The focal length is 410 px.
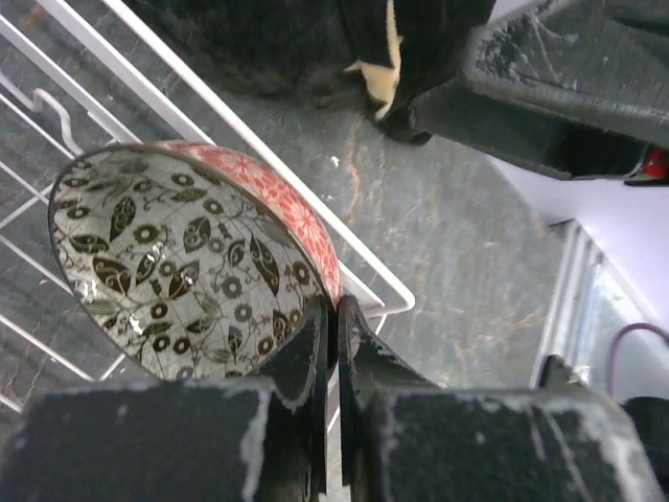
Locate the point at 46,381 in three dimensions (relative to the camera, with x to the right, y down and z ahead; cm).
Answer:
(-16.5, 7.3, 22.6)

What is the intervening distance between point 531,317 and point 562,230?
0.552 feet

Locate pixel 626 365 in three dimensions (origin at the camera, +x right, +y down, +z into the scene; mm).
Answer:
(399, 161, 563)

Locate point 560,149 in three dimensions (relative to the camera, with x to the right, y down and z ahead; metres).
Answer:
(0.098, -0.045, 0.181)

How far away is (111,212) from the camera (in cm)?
16.0

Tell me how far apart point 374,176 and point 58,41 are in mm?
268

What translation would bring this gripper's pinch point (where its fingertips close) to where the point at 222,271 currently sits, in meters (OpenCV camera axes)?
(-0.051, -0.010, 0.033)

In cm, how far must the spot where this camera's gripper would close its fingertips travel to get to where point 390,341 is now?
22.4

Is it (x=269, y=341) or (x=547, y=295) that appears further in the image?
(x=547, y=295)

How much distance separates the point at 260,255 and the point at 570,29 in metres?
0.130

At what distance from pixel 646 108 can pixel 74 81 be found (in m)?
0.319

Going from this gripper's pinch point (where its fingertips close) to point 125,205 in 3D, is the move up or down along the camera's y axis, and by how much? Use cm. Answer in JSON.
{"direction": "up", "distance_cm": 3.7}

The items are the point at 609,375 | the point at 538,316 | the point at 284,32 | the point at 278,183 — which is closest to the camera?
the point at 278,183

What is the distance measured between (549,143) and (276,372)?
0.532ft

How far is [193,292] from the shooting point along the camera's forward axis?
0.605ft

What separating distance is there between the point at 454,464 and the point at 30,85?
0.333 metres

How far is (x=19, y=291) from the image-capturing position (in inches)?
9.05

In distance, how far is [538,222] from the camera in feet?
1.757

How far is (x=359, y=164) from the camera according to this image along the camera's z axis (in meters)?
0.393

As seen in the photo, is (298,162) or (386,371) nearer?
(386,371)

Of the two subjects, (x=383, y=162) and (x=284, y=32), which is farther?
(x=383, y=162)

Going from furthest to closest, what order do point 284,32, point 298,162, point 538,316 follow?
point 538,316
point 298,162
point 284,32

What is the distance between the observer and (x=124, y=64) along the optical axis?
0.188 metres

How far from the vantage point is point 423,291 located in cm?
39.6

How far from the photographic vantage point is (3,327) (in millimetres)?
222

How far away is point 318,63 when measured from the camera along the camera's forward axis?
0.266 m

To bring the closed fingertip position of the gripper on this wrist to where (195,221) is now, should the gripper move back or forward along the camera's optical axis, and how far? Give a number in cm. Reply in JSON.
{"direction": "forward", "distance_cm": 2.3}
